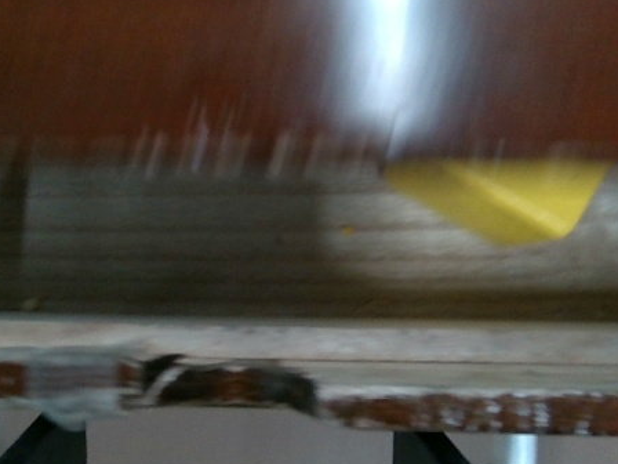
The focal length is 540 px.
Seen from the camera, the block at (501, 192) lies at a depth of 14.2 centimeters.
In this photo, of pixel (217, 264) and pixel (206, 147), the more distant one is pixel (217, 264).
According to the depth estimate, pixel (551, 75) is 10.5 centimeters from the camera.
